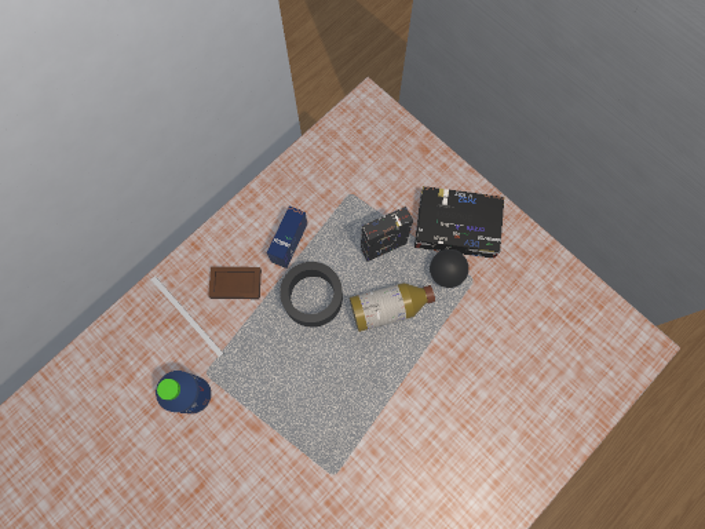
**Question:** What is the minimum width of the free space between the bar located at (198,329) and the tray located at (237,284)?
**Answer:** 4.4 cm

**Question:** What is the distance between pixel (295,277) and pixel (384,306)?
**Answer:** 16.0 cm

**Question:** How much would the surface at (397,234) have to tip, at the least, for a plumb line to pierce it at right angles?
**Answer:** 89 deg

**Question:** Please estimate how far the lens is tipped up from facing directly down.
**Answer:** 15 deg

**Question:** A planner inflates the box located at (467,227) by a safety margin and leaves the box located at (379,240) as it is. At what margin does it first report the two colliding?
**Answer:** 1.4 cm

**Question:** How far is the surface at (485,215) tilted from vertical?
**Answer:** 90 deg

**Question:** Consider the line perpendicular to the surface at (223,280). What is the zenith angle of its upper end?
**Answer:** 2 deg

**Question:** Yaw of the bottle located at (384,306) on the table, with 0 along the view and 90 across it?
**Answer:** 75 deg

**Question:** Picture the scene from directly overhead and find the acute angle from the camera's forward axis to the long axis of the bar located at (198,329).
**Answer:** 44 deg

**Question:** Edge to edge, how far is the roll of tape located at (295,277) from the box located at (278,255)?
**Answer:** 1.8 cm

